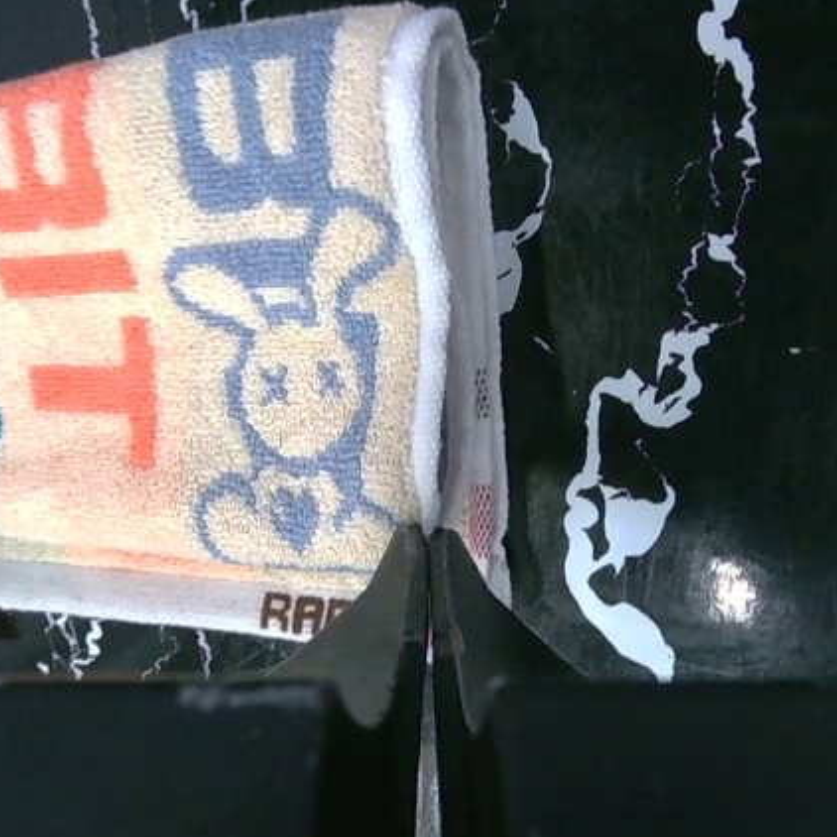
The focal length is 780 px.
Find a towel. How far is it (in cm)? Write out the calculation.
Pixel: (149, 334)
Edge pixels: (111, 58), (166, 624)
Apparent size = √((166 − 111)² + (624 − 58)²) = 569 px
True size ≈ 12.9 cm
Depth = focal length × true size / apparent size = 780 × 12.9 / 569 = 17.7 cm
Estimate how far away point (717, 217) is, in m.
0.145
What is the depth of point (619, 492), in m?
0.168
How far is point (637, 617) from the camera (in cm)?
17.6
